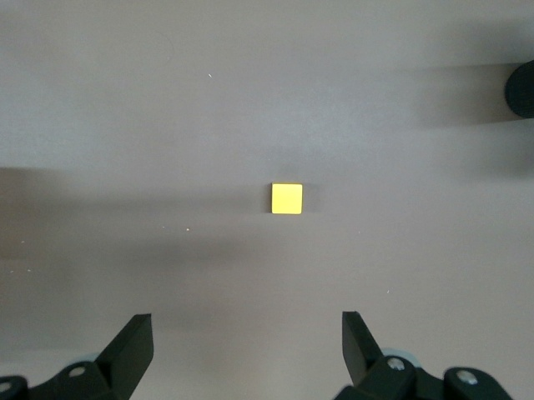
Query: how far in front of the tool tip is the yellow block, along the approach
Report lengths in millimetres. Tell me briefly.
Result: Approximately 372mm.
Query: how much do i slide the jaws over and up or down so they're lined up on the yellow block
Report lengths in millimetres. Tell me briefly.
Result: Shift it 43mm to the right and 29mm up.
